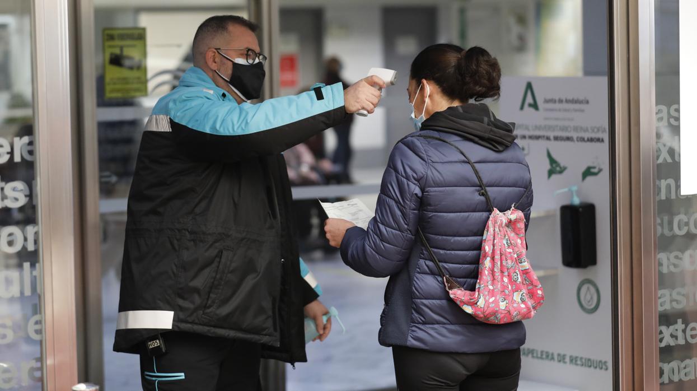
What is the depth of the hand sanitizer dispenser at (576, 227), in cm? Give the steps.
Edges: (574, 185), (581, 268)
True span ≈ 40.3 cm
Span in the image = √((581 − 574)² + (268 − 185)²) = 83 px
Focal length ≈ 1640 px
Distance = focal length × true span / span in the image = 1640 × 40.3 / 83 = 796.3 cm
